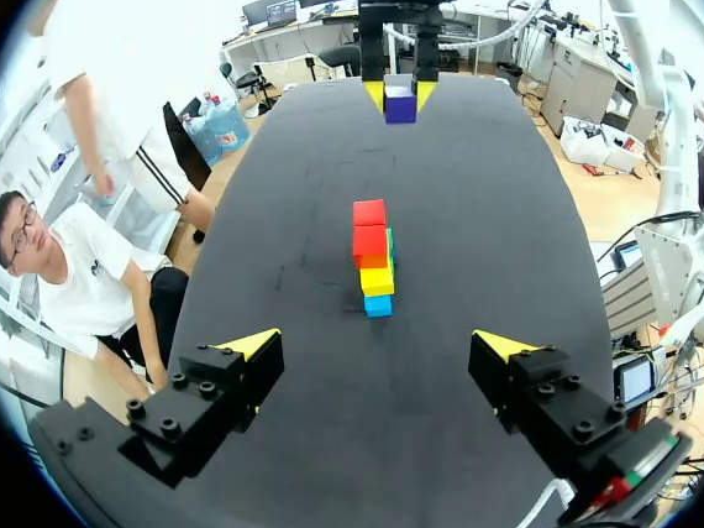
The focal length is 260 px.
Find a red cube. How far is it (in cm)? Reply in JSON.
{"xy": [367, 212], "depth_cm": 25.6}
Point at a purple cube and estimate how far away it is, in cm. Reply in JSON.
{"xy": [400, 98], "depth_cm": 22.4}
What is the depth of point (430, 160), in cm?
45.1
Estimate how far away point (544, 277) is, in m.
0.314
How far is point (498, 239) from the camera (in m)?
0.355
